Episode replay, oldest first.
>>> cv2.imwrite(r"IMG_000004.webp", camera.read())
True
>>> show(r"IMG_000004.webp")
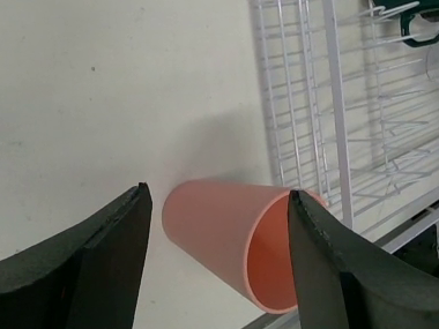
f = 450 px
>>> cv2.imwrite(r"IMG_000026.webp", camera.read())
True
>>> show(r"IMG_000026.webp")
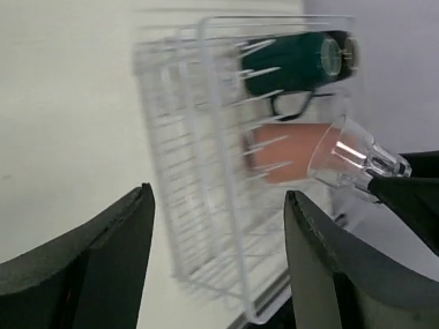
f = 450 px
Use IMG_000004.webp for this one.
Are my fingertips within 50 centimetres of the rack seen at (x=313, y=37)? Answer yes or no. Yes.
